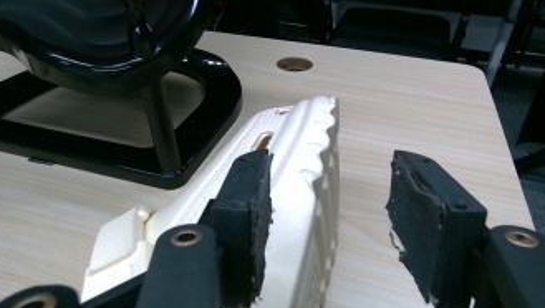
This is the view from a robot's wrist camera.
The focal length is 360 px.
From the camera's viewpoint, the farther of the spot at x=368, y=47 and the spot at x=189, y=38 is the spot at x=368, y=47.
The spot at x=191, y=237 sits 7.1 centimeters from the camera.
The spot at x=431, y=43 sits 113.9 centimeters from the camera.
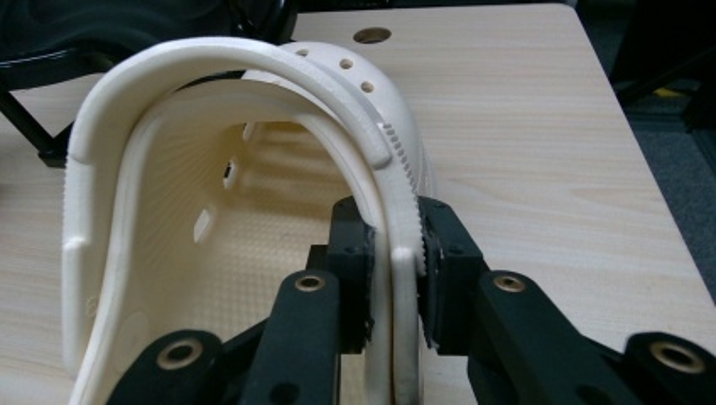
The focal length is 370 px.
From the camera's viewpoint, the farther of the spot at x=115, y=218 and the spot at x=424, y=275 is the spot at x=115, y=218.
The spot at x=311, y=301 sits 6.5 centimeters from the camera.
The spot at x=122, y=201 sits 11.1 centimeters from the camera.
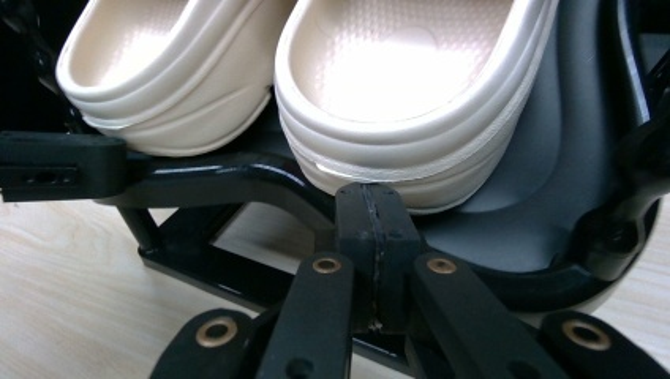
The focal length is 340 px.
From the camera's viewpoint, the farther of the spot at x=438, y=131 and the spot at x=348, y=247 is the spot at x=438, y=131.
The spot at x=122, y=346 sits 21.1 centimeters from the camera.
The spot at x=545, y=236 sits 11.8 centimeters from the camera.
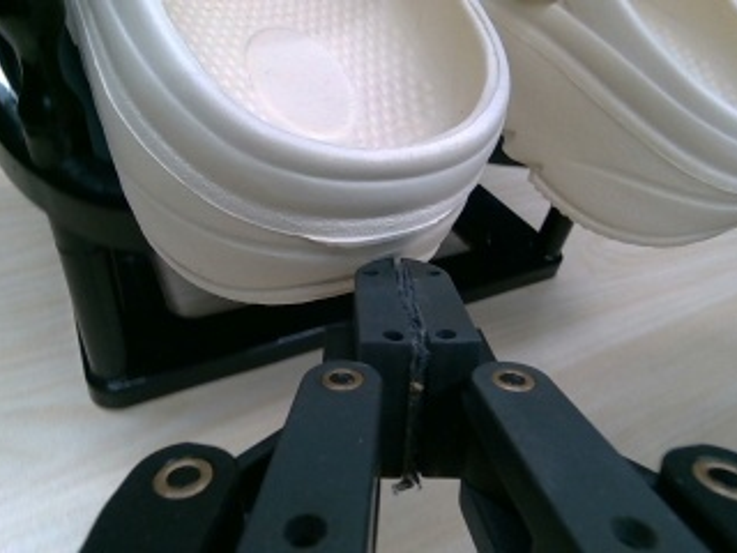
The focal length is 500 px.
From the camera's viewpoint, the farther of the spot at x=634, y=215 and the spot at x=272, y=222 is the spot at x=634, y=215.
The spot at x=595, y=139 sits 15.5 centimeters from the camera.
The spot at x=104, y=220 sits 13.8 centimeters from the camera.
